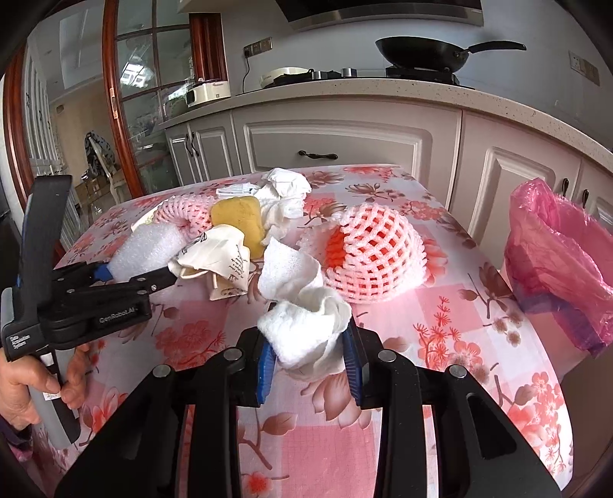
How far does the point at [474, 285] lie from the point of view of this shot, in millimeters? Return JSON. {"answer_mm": 197}
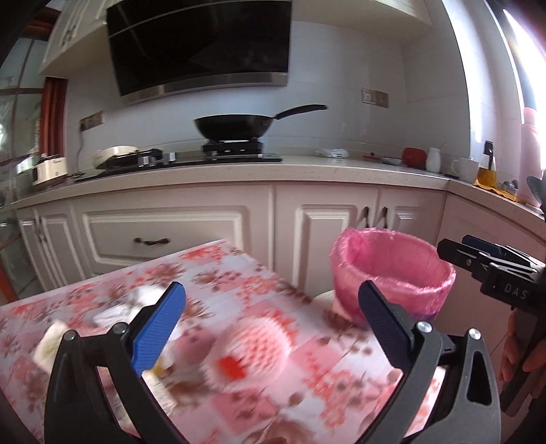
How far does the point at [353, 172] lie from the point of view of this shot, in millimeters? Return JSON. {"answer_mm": 491}
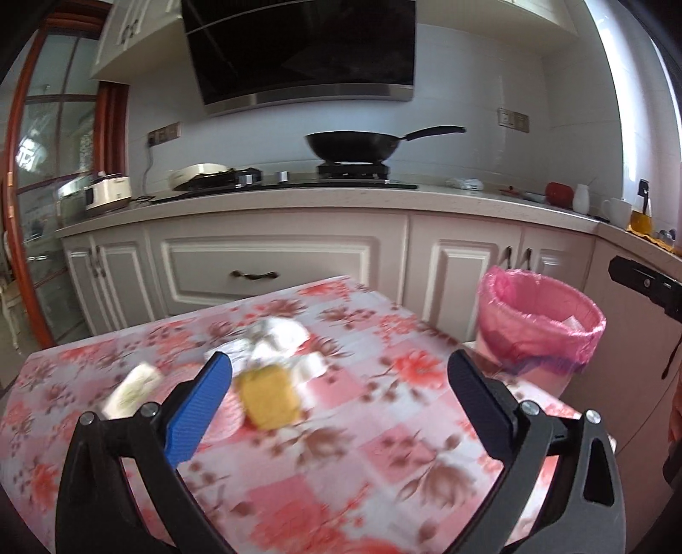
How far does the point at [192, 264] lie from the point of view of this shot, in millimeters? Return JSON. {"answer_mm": 667}
